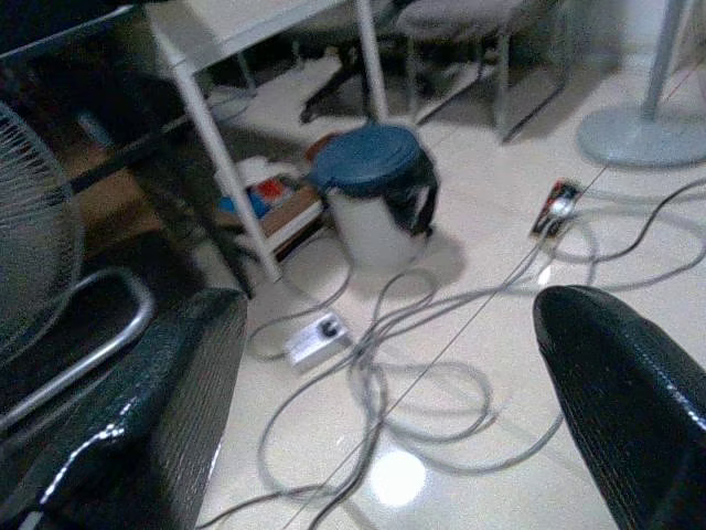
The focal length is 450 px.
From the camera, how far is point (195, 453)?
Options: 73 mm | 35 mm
73 mm
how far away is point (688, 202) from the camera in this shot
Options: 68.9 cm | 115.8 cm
115.8 cm
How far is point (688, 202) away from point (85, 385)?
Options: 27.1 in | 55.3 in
55.3 in
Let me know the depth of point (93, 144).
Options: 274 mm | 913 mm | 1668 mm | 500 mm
913 mm
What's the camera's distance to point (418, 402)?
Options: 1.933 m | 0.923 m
0.923 m
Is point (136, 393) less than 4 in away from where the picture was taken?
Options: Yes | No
Yes
